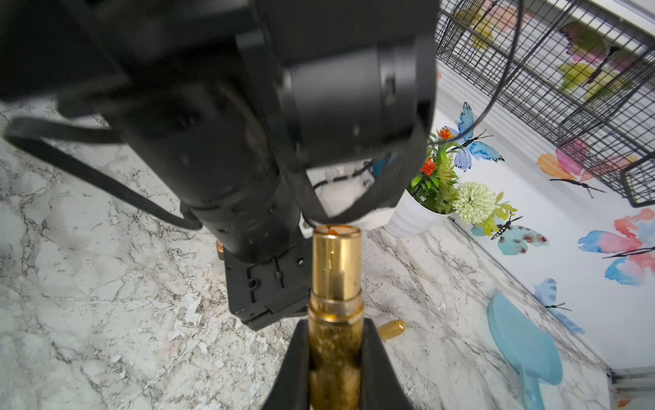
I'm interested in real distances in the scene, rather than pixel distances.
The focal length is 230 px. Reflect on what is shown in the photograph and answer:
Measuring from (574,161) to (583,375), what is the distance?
394mm

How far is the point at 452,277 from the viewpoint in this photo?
1.558 ft

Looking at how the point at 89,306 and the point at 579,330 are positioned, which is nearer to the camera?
the point at 89,306

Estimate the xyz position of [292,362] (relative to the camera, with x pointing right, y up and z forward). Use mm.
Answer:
(-11, -46, 71)

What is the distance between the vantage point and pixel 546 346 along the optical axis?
0.441 meters

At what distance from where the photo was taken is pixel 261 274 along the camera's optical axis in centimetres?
13.6

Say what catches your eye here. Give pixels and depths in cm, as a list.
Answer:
- marble table (106, 284): 27.9 cm

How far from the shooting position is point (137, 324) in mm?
269

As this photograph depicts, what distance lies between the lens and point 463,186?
377 millimetres

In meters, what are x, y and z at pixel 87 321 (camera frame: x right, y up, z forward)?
(-0.270, -0.123, 0.256)

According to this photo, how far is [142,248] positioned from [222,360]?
178 mm

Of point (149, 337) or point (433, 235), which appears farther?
point (433, 235)

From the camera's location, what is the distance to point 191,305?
0.972 feet

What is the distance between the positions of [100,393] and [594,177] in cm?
76.4

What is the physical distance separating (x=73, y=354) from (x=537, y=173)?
29.63 inches

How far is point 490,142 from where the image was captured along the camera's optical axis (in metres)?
0.494

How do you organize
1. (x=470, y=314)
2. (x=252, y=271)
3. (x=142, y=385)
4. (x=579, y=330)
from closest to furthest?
(x=252, y=271)
(x=142, y=385)
(x=470, y=314)
(x=579, y=330)

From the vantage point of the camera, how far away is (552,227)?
48.1 centimetres
